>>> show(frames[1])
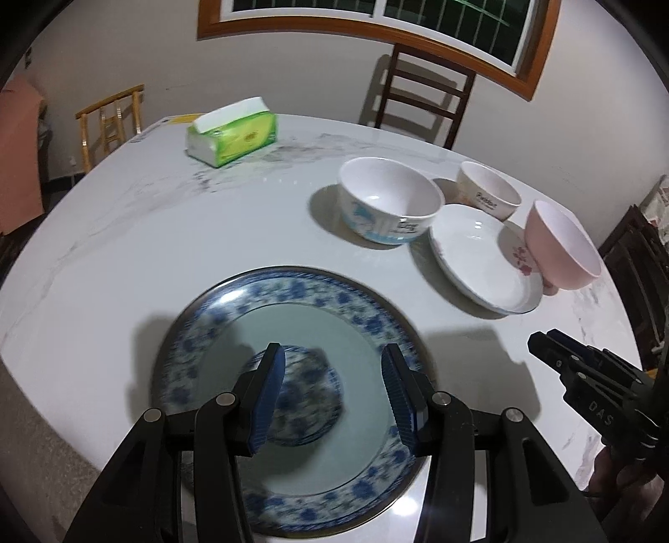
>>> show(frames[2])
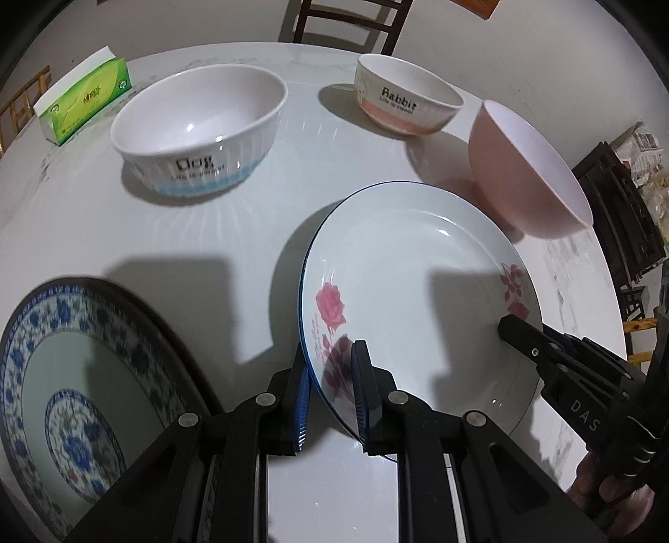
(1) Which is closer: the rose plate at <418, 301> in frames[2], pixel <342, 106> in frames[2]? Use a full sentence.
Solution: In the comparison between the rose plate at <418, 301> in frames[2] and pixel <342, 106> in frames[2], the closer to the camera is the rose plate at <418, 301> in frames[2].
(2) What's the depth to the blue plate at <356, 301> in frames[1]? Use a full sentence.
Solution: Seen from the camera, the blue plate at <356, 301> in frames[1] lies at a depth of 206 mm.
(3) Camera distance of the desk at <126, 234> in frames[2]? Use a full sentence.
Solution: Measured from the camera, the desk at <126, 234> in frames[2] is 130 mm away.
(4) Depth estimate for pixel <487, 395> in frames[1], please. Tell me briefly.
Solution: The camera depth at pixel <487, 395> in frames[1] is 187 mm.
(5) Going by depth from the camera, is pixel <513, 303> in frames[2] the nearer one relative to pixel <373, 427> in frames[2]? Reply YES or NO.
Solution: NO
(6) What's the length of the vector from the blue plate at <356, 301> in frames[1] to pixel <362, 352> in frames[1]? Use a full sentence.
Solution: The distance from the blue plate at <356, 301> in frames[1] to pixel <362, 352> in frames[1] is 41 mm.
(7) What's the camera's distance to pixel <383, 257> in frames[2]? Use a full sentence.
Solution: The distance between the lens and pixel <383, 257> in frames[2] is 155 mm.
